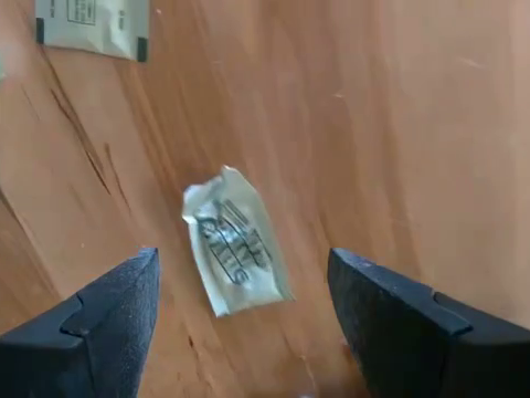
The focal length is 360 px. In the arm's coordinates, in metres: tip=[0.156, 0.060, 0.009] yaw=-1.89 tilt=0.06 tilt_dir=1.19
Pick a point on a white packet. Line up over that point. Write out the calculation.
White packet: pixel (224, 213)
Going straight down, the gripper lands at: (246, 227)
Gap right in the image ≈ -0.008 m
Gap up in the image ≈ 0.006 m
Image right, in the arm's axes = (cos(yaw), sin(yaw)) = (cos(-1.89), sin(-1.89)) = (-0.314, -0.949)
Image up, in the arm's axes = (-sin(yaw), cos(yaw)) = (0.949, -0.314)
Move = gap right · image right + gap up · image up = -0.008 · (-0.314, -0.949) + 0.006 · (0.949, -0.314) = (0.008, 0.006) m
New position = tip + move = (0.156, 0.060) + (0.008, 0.006) = (0.164, 0.066) m
Distance to move = √(0.008² + 0.006²) = 0.010 m
Lined up before moving (within 0.02 m)? 0.010 < 0.02, so yes
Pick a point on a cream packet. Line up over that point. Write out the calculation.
Cream packet: pixel (102, 27)
Going straight down, the gripper lands at: (246, 227)
Gap right in the image ≈ -0.046 m
Gap up in the image ≈ 0.067 m
Image right, in the arm's axes = (cos(yaw), sin(yaw)) = (cos(-1.89), sin(-1.89)) = (-0.314, -0.949)
Image up, in the arm's axes = (-sin(yaw), cos(yaw)) = (0.949, -0.314)
Move = gap right · image right + gap up · image up = -0.046 · (-0.314, -0.949) + 0.067 · (0.949, -0.314) = (0.078, 0.023) m
New position = tip + move = (0.156, 0.060) + (0.078, 0.023) = (0.234, 0.083) m
Distance to move = √(0.078² + 0.023²) = 0.081 m
Lined up before moving (within 0.02 m)? 0.081 ≥ 0.02, so no
